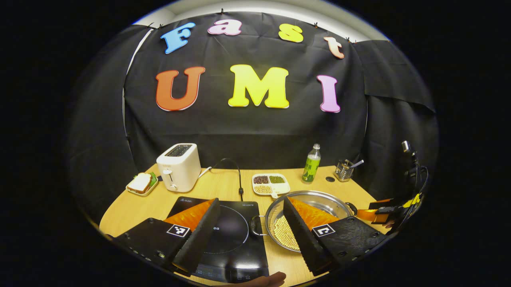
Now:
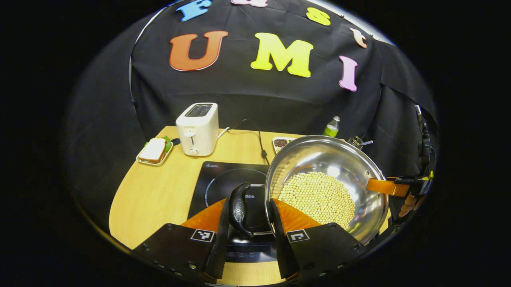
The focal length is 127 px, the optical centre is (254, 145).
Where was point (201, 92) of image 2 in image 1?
[185, 132]
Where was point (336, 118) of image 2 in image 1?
[315, 147]
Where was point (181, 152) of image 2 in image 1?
[164, 187]
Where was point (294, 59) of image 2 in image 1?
[270, 90]
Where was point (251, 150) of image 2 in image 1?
[229, 188]
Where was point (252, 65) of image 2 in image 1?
[229, 103]
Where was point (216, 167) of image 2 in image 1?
[189, 202]
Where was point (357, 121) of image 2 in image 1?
[347, 143]
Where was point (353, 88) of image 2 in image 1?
[337, 109]
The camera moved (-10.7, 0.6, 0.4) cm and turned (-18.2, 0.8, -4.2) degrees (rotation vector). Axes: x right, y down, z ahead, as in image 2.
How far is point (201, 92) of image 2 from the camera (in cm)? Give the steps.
Same point in image 1: (185, 132)
Lens distortion: too large to triangulate
Depth by eye ~ 56.7 cm
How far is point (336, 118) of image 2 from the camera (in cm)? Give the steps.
Same point in image 1: (315, 147)
Lens distortion: too large to triangulate
Depth by eye ~ 46.7 cm
